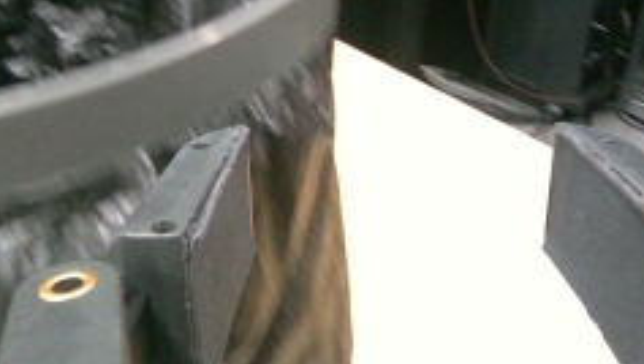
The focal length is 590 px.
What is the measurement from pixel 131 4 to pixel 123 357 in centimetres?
29.1

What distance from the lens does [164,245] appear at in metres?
0.072

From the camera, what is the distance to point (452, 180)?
1.848ft

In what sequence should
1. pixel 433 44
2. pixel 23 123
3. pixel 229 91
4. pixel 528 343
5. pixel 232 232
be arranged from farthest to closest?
pixel 433 44
pixel 528 343
pixel 229 91
pixel 23 123
pixel 232 232

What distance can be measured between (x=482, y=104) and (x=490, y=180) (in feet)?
4.559

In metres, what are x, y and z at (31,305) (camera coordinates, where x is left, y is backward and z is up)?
(0.031, -0.066, -0.013)

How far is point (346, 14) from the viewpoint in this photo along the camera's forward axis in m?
1.741

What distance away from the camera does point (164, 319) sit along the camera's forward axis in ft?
0.245

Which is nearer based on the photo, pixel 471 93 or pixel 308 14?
pixel 308 14

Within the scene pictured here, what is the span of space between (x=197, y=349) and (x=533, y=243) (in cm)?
45.8

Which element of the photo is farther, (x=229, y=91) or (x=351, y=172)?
(x=351, y=172)

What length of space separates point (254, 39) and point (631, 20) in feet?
6.179

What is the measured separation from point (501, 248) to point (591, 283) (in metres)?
0.415

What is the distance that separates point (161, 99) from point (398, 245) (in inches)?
14.44

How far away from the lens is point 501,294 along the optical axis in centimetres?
44.8

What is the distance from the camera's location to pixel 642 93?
6.492ft

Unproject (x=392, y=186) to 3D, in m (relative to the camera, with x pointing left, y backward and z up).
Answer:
(-0.067, -0.558, -0.003)

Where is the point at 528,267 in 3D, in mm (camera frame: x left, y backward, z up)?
(-165, -470, -67)

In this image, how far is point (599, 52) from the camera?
69.38 inches

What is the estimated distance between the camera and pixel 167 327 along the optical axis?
0.075m

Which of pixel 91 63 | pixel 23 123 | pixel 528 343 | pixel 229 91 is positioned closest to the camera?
pixel 23 123

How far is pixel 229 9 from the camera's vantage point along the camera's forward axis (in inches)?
10.76
